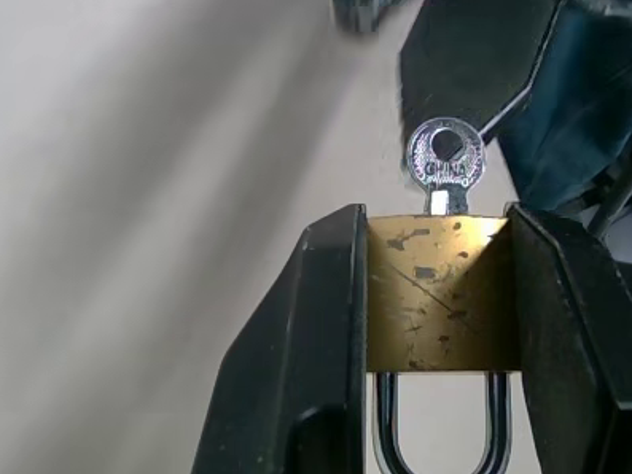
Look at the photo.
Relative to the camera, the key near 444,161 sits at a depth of 10.4cm.
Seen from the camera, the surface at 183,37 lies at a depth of 24.6cm.
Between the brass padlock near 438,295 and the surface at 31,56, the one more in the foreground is the brass padlock near 438,295.
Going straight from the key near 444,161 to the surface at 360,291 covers 3.8cm.
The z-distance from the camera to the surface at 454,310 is 8.7cm.
